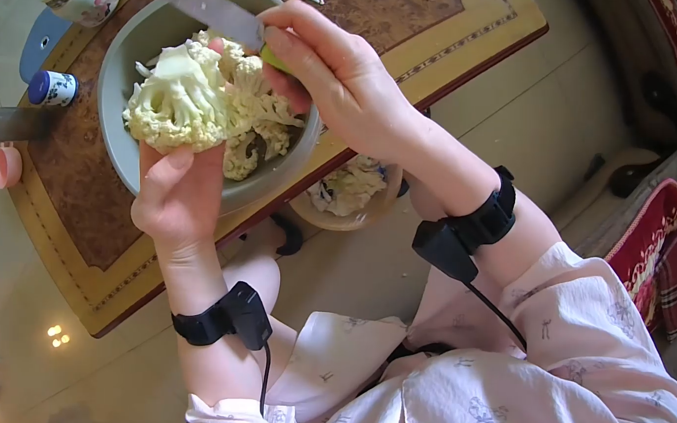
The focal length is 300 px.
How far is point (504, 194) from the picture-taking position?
232 mm

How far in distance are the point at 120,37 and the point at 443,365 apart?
0.507 metres

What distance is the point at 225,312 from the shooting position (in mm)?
251

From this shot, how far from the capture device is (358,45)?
168 millimetres

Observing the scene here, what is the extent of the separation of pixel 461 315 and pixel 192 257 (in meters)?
0.335

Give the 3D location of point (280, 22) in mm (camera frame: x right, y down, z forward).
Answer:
(-30, -113, 152)

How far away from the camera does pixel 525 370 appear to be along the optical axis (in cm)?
19.0

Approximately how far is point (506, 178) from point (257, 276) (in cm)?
41.1

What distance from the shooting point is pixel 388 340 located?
0.422 meters

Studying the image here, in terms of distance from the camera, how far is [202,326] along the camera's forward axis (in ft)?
0.810

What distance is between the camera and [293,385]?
0.352m

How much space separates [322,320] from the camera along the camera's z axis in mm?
441

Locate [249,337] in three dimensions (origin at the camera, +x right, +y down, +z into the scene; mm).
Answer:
(-82, 121, 263)

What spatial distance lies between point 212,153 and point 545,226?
31.4cm

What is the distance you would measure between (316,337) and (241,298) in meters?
0.212

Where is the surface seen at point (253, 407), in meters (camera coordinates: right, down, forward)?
(-0.090, 0.226, 0.284)

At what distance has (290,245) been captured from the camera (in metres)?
0.775
